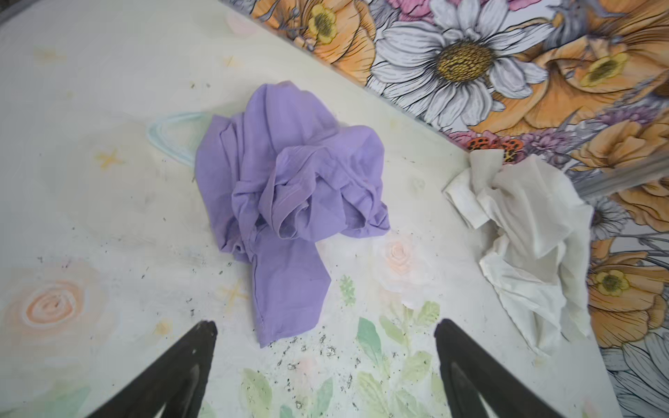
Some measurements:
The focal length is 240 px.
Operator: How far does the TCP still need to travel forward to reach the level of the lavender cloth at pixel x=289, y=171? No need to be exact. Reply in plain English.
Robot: The axial distance from the jaws to the lavender cloth at pixel x=289, y=171 is 0.18 m.
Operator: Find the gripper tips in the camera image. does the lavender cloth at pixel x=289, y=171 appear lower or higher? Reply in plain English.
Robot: The lavender cloth at pixel x=289, y=171 is higher in the camera image.
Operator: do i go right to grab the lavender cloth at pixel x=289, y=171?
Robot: no
